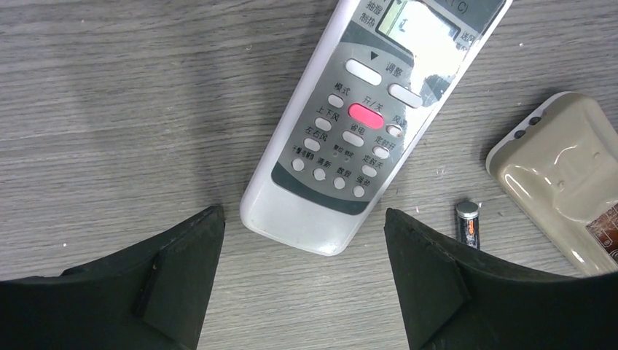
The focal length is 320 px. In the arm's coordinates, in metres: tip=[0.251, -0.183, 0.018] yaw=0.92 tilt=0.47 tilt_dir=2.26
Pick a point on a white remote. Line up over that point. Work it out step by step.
White remote: pixel (342, 138)
Spot straight below the gripper: (302, 214)
Offset right in the picture ≈ 0.015 m
Offset up in the picture ≈ 0.042 m
Picture right, in the arm's axes = (cos(yaw), sin(yaw)) = (cos(0.92), sin(0.92)) = (0.606, 0.796)
Picture up, in the arm's axes = (-sin(yaw), cos(yaw)) = (-0.796, 0.606)
Move = offset right * picture right + offset up * picture up = 0.015 * (0.606, 0.796) + 0.042 * (-0.796, 0.606) = (-0.024, 0.037) m
Goal = tip + move = (0.251, -0.183) + (-0.024, 0.037) = (0.227, -0.146) m
Distance to move = sqrt((-0.024)^2 + 0.037^2) = 0.044 m
Lined up before moving (within 0.02 m)? 0.044 >= 0.02, so no
